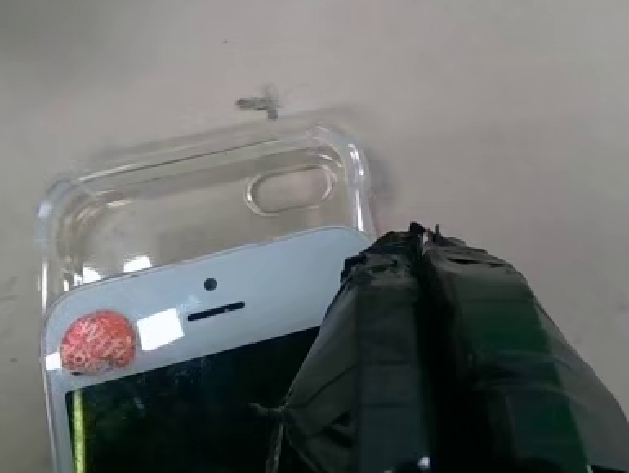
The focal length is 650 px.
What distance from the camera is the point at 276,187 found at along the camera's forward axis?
4.98 inches

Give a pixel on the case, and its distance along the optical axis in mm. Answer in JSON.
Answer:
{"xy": [206, 195], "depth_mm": 126}

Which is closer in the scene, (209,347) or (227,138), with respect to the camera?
(209,347)

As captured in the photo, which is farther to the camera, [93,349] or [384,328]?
[93,349]

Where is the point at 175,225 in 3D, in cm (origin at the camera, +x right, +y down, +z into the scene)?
(-2.6, -0.2, 12.5)

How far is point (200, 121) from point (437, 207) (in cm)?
5.0

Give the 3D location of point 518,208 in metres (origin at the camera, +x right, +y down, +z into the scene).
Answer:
(0.040, -0.005, 0.123)

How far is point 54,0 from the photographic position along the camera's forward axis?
137mm

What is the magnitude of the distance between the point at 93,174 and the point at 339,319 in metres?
0.07

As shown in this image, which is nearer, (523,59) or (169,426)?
(169,426)

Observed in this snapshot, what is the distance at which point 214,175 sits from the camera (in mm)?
127

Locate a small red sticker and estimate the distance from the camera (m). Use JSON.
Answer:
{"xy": [95, 344], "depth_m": 0.104}

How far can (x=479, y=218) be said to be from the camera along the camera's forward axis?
0.12 meters

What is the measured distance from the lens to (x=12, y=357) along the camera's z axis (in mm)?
118

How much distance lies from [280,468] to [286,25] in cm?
10.0

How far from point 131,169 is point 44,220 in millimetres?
19

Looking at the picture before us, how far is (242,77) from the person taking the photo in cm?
13.3

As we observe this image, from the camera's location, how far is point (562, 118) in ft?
0.42

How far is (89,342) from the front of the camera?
0.340ft
